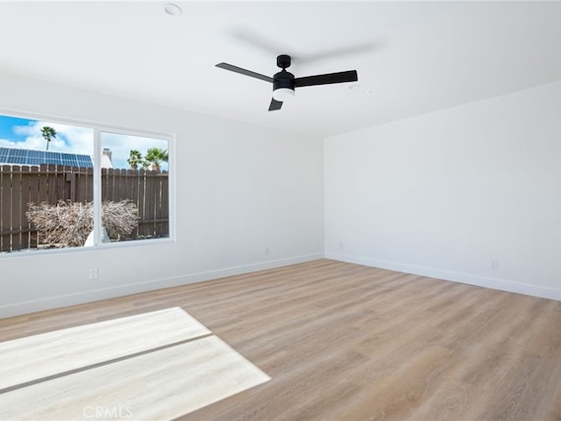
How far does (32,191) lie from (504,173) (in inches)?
230

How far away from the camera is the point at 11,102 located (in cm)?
313

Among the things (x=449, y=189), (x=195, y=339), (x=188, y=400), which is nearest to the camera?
(x=188, y=400)

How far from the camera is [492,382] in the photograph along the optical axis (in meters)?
1.90

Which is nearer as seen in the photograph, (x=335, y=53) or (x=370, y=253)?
(x=335, y=53)

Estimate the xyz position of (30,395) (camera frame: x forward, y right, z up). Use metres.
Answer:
(1.81, -1.54, -1.14)

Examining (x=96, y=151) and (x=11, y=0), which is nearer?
(x=11, y=0)

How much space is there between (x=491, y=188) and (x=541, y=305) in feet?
5.03

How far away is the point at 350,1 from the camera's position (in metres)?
2.07

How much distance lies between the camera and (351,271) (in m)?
5.01

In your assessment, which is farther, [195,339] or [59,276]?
[59,276]

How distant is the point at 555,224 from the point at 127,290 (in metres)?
5.36

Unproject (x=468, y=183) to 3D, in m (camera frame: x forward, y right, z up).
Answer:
(4.19, 2.72, 0.38)

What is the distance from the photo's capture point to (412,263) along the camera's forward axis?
4.83m

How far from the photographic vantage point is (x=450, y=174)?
4388mm

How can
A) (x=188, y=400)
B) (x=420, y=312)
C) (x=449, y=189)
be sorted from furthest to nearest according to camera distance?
(x=449, y=189) → (x=420, y=312) → (x=188, y=400)

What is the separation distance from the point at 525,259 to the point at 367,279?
1.99 m

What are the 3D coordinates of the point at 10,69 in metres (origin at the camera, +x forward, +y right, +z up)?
(3.02, -2.77, 1.45)

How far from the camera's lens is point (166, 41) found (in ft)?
8.40

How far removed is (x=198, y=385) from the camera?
190 cm

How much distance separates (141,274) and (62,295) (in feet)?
2.81

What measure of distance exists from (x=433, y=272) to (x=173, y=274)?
3.96 meters

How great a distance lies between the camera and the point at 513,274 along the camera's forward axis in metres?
3.78
